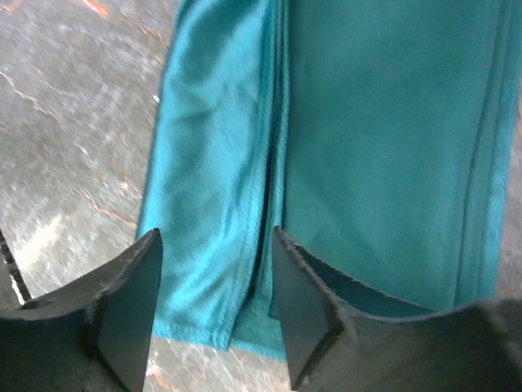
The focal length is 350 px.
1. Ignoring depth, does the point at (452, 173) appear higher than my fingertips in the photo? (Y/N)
Y.
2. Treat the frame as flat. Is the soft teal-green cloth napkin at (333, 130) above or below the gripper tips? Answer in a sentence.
The soft teal-green cloth napkin at (333, 130) appears above the gripper tips in the frame.
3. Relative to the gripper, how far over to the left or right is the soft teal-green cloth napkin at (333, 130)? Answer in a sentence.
Measured sideways from the fingers, the position of the soft teal-green cloth napkin is 2.3 inches right.
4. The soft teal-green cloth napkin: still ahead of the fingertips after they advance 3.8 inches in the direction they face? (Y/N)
N
